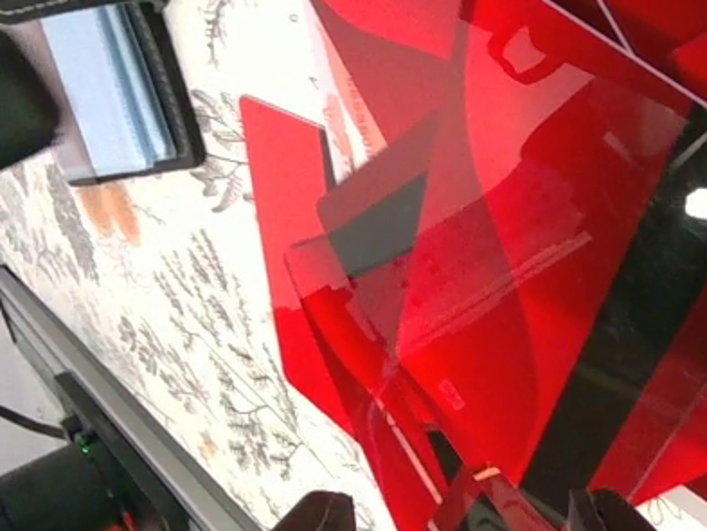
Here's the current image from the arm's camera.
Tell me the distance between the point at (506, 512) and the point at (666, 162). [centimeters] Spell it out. nine centimetres
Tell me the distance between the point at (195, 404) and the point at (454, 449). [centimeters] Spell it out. nineteen centimetres
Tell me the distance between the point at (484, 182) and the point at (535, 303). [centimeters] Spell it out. two centimetres
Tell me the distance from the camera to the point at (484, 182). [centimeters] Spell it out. twelve centimetres
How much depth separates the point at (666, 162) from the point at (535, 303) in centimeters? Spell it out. three centimetres
